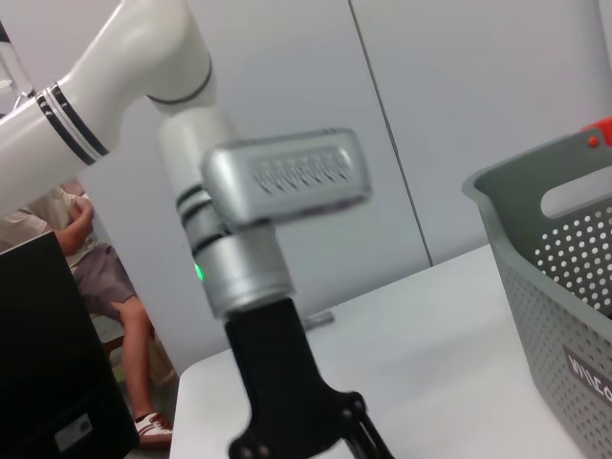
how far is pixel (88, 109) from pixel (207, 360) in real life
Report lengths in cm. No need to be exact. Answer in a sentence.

My estimate is 46 cm.

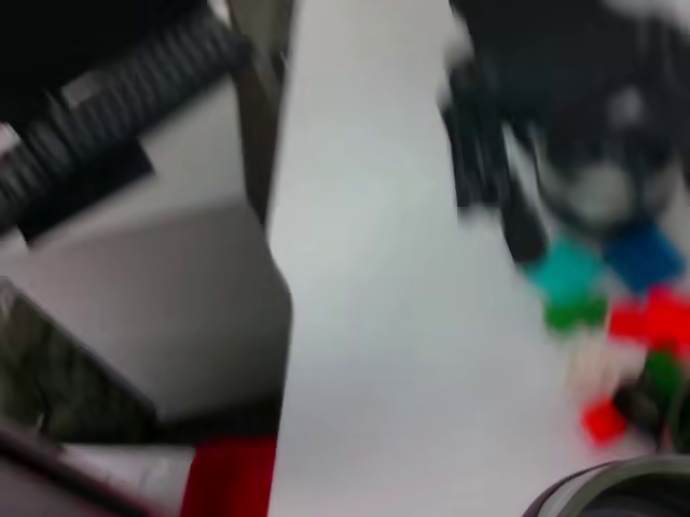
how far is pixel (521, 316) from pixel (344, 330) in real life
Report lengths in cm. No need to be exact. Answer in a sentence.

My estimate is 10 cm.

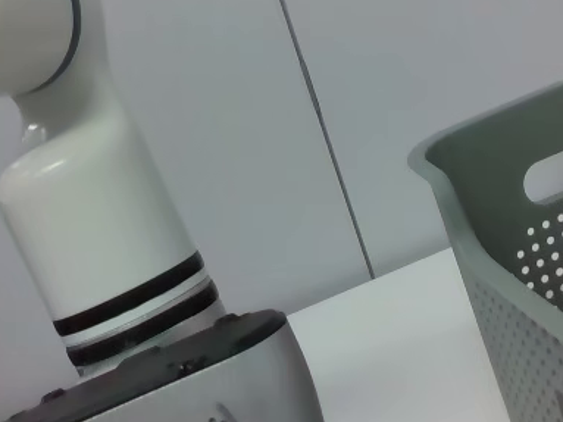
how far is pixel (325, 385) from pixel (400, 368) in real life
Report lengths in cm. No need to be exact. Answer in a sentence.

My estimate is 6 cm.

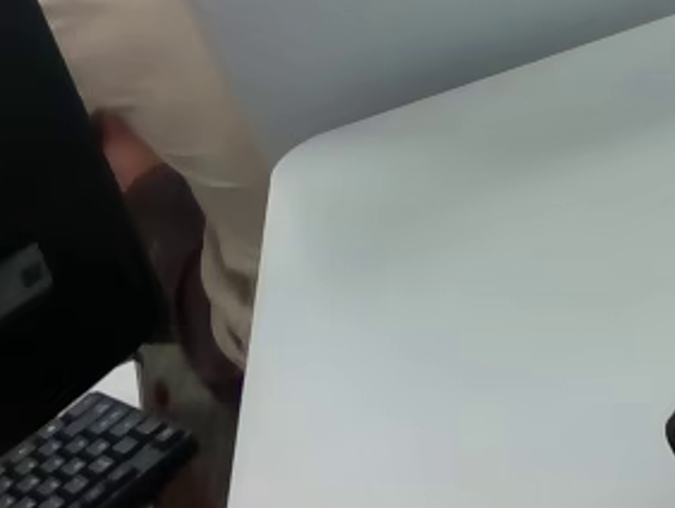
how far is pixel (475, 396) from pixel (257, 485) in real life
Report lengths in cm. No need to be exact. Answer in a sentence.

My estimate is 8 cm.

